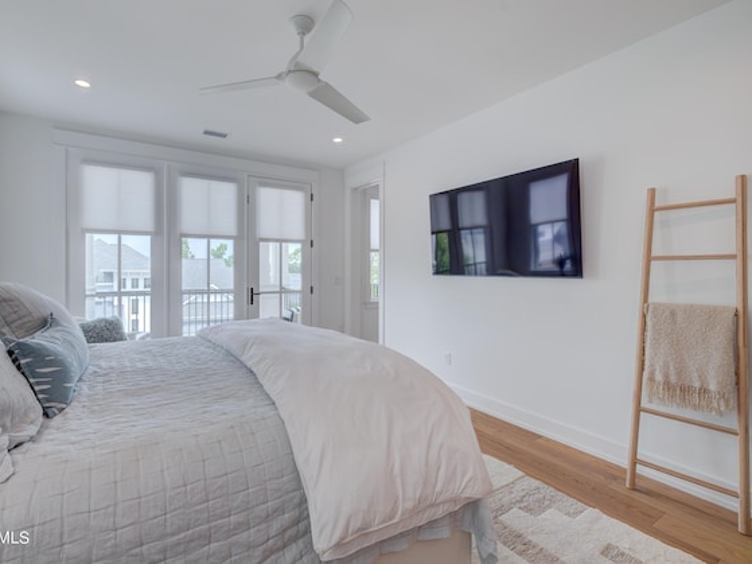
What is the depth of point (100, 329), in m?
2.902
